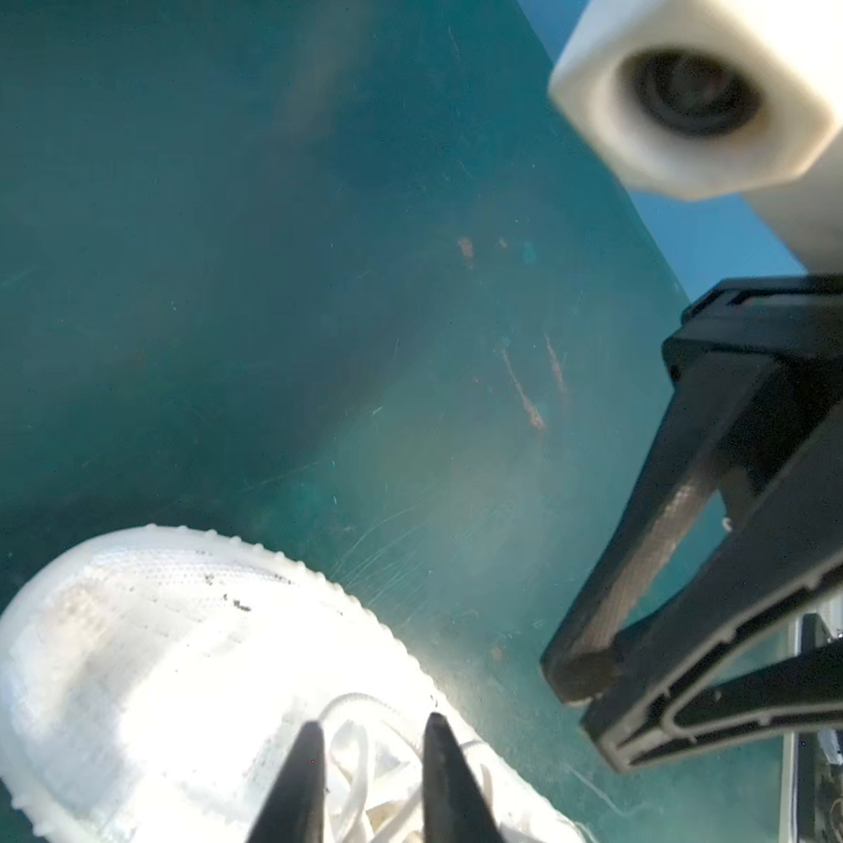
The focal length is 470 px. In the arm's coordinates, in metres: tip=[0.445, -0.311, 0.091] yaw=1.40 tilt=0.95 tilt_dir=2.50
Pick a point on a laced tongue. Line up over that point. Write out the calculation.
Laced tongue: at (357, 718)
Going straight down, the gripper lands at: (275, 707)
Error right in the picture ~ 0.025 m
Error up in the picture ~ -0.005 m
Picture right, in the arm's axes = (cos(yaw), sin(yaw)) = (cos(1.40), sin(1.40)) = (0.170, 0.985)
Picture up, in the arm's axes = (-sin(yaw), cos(yaw)) = (-0.985, 0.170)
Move = error right * picture right + error up * picture up = 0.025 * (0.170, 0.985) + (-0.005) * (-0.985, 0.170) = (0.009, 0.024) m
Target = tip + move = (0.445, -0.311) + (0.009, 0.024) = (0.454, -0.287) m
Length of the move = sqrt(0.009**2 + 0.024**2) = 0.026 m
Lined up before moving (within 0.02 m)? 0.026 >= 0.02, so no
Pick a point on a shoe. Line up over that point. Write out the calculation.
Shoe: at (174, 645)
Going straight down, the gripper lands at: (275, 707)
Error right in the picture ~ -0.030 m
Error up in the picture ~ 0.015 m
Picture right, in the arm's axes = (cos(yaw), sin(yaw)) = (cos(1.40), sin(1.40)) = (0.170, 0.985)
Picture up, in the arm's axes = (-sin(yaw), cos(yaw)) = (-0.985, 0.170)
Move = error right * picture right + error up * picture up = -0.030 * (0.170, 0.985) + 0.015 * (-0.985, 0.170) = (-0.020, -0.027) m
Target = tip + move = (0.445, -0.311) + (-0.020, -0.027) = (0.425, -0.338) m
Length of the move = sqrt((-0.020)**2 + (-0.027)**2) = 0.034 m
Lined up before moving (within 0.02 m)? 0.034 >= 0.02, so no
